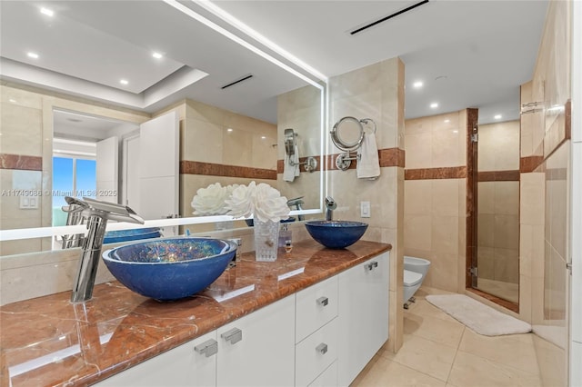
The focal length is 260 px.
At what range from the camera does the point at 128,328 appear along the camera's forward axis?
0.70 m

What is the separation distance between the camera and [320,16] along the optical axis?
1.51 m

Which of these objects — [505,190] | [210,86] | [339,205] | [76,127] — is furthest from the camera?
[505,190]

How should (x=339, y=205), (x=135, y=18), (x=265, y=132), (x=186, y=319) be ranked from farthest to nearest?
(x=339, y=205)
(x=265, y=132)
(x=135, y=18)
(x=186, y=319)

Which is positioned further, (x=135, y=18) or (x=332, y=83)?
(x=332, y=83)

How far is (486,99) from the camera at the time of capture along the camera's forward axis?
2.74 metres

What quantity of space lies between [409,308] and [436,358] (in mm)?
836

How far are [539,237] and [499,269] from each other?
1218 millimetres

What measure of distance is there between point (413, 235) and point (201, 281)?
3176 mm

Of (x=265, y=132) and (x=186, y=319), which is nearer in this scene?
(x=186, y=319)

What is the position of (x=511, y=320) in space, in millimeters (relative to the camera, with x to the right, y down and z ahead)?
(2041, 1174, 2449)

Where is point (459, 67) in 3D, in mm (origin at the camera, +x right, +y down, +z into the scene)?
(1341, -1001, 2104)

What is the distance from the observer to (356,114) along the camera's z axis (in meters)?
2.13

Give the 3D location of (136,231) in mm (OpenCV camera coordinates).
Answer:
(-689, 169, 1183)

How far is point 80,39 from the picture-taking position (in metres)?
1.04

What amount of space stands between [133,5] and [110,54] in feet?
0.97

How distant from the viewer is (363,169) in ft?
6.68

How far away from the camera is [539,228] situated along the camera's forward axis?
2.30m

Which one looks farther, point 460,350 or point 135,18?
point 460,350

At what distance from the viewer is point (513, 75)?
7.36ft

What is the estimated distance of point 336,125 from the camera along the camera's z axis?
2.20 metres

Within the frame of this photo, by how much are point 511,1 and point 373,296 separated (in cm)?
183

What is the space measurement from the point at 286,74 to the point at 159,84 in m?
1.05
